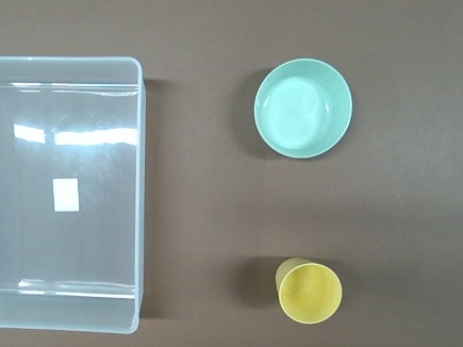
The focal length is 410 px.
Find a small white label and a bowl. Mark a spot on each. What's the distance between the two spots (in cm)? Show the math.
Small white label: at (66, 188), depth ≈ 57.9 cm
Bowl: at (304, 103), depth ≈ 54.8 cm
Offset in the image plane ≈ 34.4 cm
Depth offset = 57.9 − 54.8 = 3.1 cm
Total distance = √(offset in the image plane² + depth offset²) = √(34.4² + 3.1²) = 34.5 cm
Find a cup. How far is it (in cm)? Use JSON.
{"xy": [309, 287], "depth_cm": 57.5}
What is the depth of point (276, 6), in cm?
53.4
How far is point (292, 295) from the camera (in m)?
0.58
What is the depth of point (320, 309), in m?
0.52
